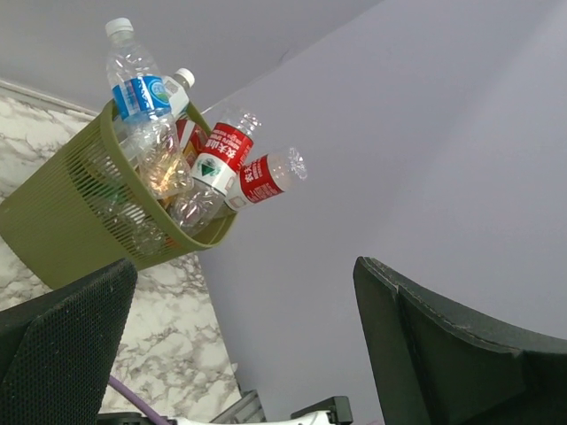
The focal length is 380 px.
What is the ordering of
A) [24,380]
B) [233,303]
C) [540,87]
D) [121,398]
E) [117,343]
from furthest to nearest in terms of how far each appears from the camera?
1. [233,303]
2. [540,87]
3. [121,398]
4. [117,343]
5. [24,380]

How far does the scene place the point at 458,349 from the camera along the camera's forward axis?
75 millimetres

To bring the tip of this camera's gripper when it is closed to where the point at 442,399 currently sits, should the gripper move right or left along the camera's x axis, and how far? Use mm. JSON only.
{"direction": "right", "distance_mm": 49}

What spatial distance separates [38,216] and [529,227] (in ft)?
2.766

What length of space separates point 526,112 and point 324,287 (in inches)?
21.36

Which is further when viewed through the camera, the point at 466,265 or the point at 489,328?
the point at 466,265

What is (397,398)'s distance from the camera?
0.350ft

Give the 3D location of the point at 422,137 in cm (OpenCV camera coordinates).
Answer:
(29.4, -15.9, 83.4)

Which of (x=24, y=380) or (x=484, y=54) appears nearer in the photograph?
(x=24, y=380)

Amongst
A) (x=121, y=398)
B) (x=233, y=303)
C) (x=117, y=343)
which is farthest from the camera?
(x=233, y=303)

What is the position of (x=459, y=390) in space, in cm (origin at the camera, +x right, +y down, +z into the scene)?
(3.4, 3.4, 7.4)

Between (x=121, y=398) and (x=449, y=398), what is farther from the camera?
(x=121, y=398)

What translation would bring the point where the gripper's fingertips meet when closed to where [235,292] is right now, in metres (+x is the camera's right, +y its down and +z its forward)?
(-0.113, 0.191, 0.857)

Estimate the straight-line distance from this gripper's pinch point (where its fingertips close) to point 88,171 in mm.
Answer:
410

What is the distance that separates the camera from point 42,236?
1.786 ft

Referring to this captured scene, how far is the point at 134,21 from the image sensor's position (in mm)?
680

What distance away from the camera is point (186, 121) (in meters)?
0.576

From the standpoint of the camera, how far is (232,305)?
100.6 centimetres

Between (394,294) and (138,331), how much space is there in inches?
28.83

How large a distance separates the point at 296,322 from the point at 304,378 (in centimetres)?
13.3

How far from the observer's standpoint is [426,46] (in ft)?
2.757

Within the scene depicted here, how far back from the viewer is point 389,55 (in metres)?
0.873

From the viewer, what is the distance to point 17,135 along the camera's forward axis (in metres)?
0.664

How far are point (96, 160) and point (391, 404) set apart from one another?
0.461 metres

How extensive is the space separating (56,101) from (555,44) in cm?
98.9

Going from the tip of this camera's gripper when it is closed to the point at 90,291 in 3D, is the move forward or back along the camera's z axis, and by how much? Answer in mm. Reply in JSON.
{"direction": "back", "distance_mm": 41}

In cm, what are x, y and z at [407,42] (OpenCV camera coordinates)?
(27.0, -37.2, 85.8)
